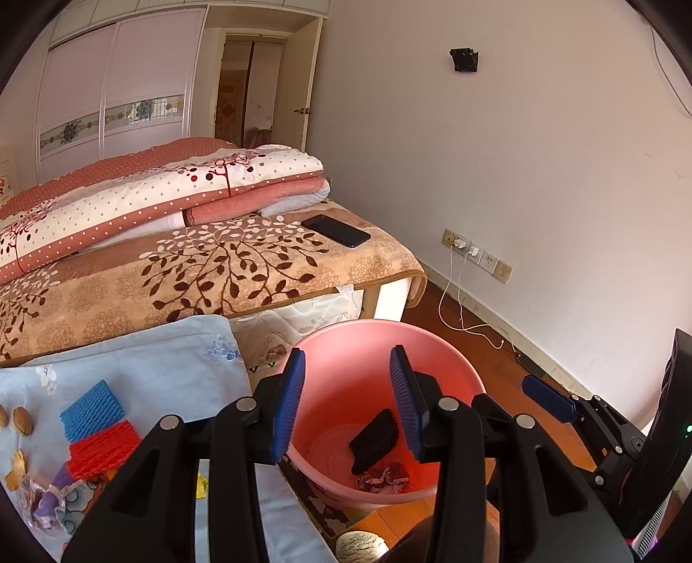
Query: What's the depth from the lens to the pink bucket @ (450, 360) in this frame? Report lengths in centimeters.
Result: 29 centimeters
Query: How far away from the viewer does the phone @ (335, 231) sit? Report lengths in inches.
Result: 23 inches
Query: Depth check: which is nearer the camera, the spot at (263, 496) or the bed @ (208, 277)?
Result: the spot at (263, 496)
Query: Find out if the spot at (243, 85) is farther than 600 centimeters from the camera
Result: nope
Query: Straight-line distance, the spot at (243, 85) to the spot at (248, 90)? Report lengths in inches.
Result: 4 inches
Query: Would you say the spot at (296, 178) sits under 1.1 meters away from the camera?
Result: yep
